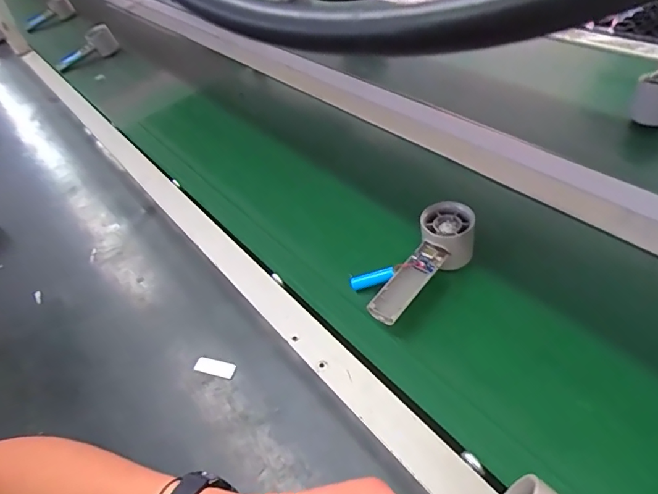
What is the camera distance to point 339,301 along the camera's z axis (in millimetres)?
547

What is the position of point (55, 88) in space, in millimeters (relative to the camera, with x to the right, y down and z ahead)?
(-612, -354, 1091)

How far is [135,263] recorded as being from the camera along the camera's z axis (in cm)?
62.5

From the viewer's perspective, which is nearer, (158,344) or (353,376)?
(353,376)

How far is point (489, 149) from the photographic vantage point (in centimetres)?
73.7

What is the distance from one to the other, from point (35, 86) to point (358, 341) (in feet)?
3.287

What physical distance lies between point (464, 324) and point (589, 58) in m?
0.727

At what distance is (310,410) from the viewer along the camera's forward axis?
452 mm

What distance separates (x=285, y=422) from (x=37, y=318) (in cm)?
35.8

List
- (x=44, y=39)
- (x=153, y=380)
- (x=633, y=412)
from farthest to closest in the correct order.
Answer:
(x=44, y=39), (x=153, y=380), (x=633, y=412)

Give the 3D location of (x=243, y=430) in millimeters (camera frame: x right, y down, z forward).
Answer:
(-80, 170, 455)

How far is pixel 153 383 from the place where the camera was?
0.509 meters

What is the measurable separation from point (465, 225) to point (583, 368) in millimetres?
180

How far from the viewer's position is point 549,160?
0.652 m

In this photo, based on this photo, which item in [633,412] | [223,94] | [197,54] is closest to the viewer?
[633,412]

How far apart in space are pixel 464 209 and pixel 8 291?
24.12 inches

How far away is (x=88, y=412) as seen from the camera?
19.67 inches

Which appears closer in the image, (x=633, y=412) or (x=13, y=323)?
(x=633, y=412)

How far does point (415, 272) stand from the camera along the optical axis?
510mm

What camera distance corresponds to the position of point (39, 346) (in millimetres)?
570

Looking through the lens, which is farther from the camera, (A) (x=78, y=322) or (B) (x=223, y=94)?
(B) (x=223, y=94)

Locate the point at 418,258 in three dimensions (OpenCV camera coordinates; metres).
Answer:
(0.096, 0.012, 0.521)

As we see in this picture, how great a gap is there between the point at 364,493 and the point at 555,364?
27.6cm
